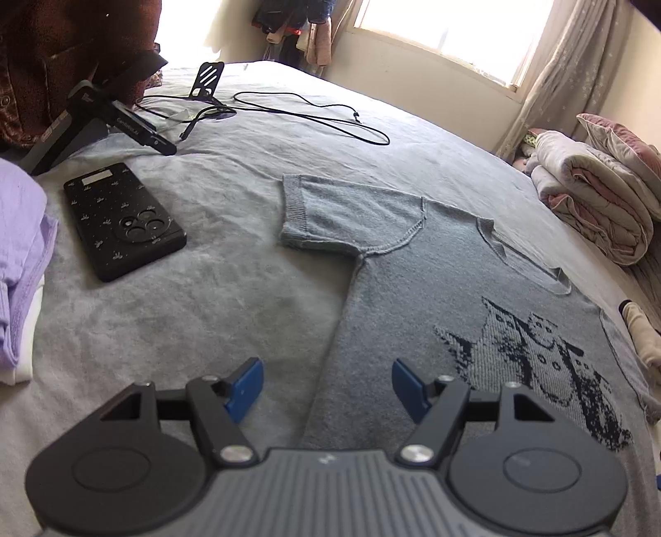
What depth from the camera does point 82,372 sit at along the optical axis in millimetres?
123

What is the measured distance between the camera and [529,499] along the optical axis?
3.9cm

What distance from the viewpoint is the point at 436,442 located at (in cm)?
6.3

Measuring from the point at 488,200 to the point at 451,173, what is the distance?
10.2 centimetres

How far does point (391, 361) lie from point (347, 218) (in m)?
0.160

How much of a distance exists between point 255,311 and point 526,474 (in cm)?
16.8

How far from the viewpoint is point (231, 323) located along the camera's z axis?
6.91 inches

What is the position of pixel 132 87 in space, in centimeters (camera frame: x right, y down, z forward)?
(-23.4, -24.6, 25.7)

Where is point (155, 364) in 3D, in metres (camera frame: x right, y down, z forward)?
(-0.090, 0.039, 0.142)

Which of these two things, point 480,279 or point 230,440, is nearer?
point 230,440

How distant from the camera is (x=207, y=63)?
1.340 feet

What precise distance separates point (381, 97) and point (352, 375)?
254.2 centimetres

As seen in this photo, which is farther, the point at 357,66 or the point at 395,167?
the point at 357,66

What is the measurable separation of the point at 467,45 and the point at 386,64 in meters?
0.731

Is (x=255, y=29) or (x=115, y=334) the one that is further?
(x=255, y=29)

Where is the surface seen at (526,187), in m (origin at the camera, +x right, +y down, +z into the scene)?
(0.741, -0.383, 0.921)

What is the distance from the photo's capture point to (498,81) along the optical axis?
1747 mm

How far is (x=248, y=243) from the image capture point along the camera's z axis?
23.3cm

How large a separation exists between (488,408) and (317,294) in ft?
0.488

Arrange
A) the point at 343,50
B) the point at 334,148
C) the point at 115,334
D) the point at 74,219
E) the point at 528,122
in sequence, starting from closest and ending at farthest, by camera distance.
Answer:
1. the point at 115,334
2. the point at 74,219
3. the point at 334,148
4. the point at 528,122
5. the point at 343,50

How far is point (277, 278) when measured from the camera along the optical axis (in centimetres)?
21.4

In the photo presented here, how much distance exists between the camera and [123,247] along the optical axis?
0.186 m

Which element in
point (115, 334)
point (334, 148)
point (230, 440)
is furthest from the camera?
point (334, 148)
